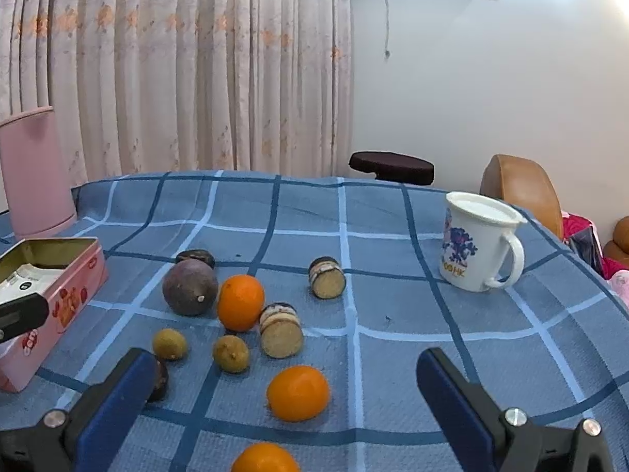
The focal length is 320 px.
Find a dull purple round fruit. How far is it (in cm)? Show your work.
Pixel: (190, 287)
Opposite edges: (171, 307), (211, 267)
Apparent size = √((211 - 171)² + (307 - 267)²) = 57 px
Real size ≈ 5.1 cm
Depth = focal length × real size / apparent size = 320 × 5.1 / 57 = 28.6 cm
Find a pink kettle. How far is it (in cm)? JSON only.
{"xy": [33, 171], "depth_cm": 39.4}
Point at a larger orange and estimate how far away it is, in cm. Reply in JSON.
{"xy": [240, 301], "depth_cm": 25.0}
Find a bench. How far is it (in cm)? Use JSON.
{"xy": [391, 165], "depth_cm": 196.2}
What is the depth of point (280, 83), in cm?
173.5
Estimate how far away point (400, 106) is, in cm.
224.1
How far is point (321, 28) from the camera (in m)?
1.825
